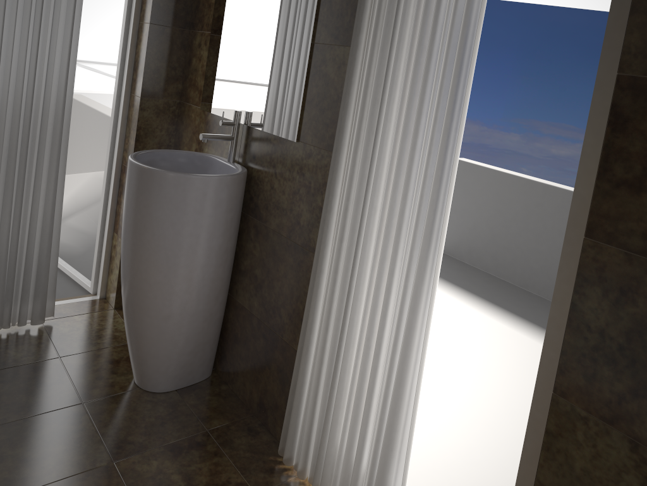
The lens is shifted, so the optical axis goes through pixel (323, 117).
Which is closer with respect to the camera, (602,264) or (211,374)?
(602,264)

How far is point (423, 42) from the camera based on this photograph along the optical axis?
1517 millimetres

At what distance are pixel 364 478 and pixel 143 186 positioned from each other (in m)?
1.17

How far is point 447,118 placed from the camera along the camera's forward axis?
4.68 feet

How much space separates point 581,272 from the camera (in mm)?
1180

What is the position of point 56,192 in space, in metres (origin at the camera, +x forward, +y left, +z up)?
(2.41, 1.18, -0.33)

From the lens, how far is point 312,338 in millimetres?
1784

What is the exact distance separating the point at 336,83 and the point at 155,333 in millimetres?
1149

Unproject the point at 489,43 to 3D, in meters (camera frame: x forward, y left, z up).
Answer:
(15.16, -4.62, 2.05)

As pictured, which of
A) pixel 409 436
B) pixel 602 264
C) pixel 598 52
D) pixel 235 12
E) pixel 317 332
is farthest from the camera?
pixel 598 52

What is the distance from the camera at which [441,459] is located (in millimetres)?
2040

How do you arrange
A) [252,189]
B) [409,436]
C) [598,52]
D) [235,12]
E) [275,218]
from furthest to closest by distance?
[598,52] > [235,12] > [252,189] > [275,218] > [409,436]

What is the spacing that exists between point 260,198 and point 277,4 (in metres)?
0.76

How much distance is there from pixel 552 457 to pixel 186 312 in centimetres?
131

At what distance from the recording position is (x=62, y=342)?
2373mm

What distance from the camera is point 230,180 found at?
202 centimetres

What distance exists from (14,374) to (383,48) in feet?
6.17

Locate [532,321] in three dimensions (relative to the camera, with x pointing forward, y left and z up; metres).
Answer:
(3.46, -1.33, -1.29)

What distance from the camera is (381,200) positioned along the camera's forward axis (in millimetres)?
1633

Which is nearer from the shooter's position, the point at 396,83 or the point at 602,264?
the point at 602,264

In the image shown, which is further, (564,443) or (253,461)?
(253,461)

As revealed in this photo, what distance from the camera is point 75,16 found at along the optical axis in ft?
7.79

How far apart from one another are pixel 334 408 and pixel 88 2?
243 cm
